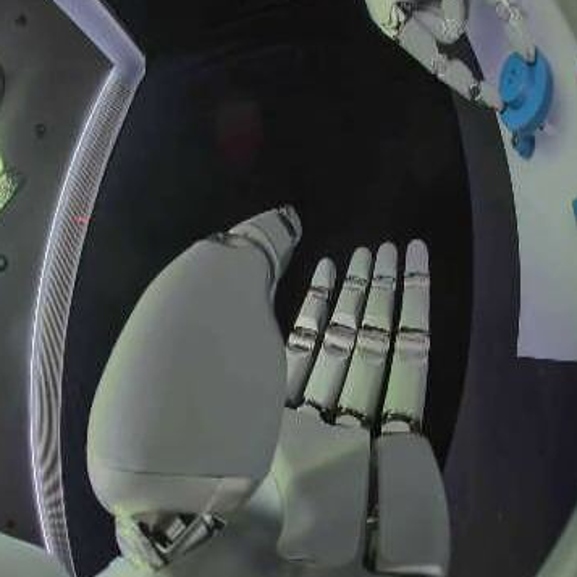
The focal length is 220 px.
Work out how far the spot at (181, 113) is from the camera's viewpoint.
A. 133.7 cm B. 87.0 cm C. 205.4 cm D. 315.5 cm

B

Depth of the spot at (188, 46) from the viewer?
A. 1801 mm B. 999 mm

B

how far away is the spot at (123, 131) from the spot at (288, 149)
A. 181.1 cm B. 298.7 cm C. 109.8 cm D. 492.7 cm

C

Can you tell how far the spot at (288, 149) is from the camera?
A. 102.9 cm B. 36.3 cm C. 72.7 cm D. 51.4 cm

C

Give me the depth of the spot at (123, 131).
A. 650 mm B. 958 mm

B

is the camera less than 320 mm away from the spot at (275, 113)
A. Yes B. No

B

